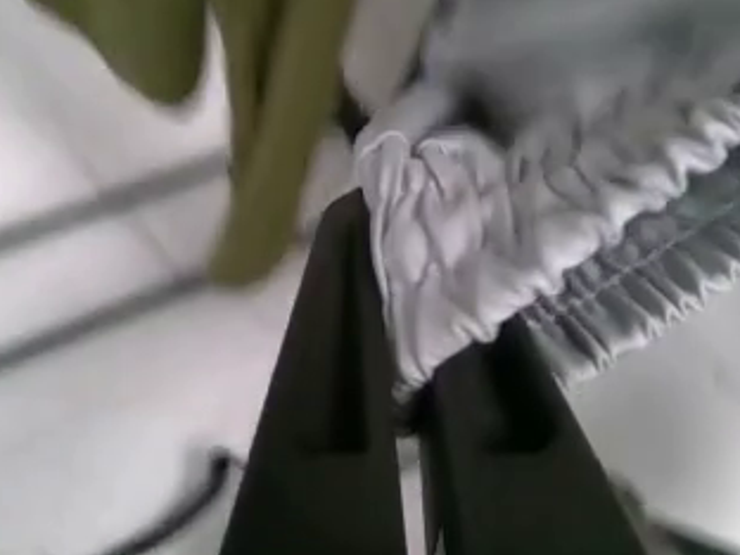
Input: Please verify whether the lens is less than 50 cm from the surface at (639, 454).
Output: No
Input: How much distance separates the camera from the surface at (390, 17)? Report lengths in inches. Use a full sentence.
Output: The distance between the lens and the surface at (390, 17) is 47.0 in.
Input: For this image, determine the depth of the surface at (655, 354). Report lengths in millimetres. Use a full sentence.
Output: From where the picture was taken, the surface at (655, 354) is about 1057 mm away.
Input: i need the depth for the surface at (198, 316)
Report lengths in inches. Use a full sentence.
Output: The range from the camera to the surface at (198, 316) is 36.7 in.
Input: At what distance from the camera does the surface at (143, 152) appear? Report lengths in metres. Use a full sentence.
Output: Along the camera's viewing axis, the surface at (143, 152) is 1.002 m out.
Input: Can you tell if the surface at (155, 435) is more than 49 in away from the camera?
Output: No
